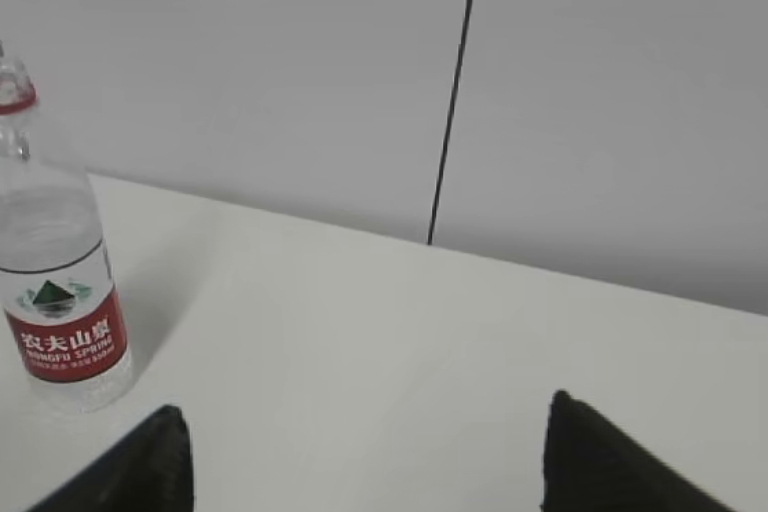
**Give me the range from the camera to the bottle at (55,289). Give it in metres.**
0.372 m

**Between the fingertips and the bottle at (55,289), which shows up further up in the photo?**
the bottle at (55,289)

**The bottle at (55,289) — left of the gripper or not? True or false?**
true

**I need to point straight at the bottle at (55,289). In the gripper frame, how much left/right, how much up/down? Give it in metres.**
0.167 m to the left / 0.073 m down

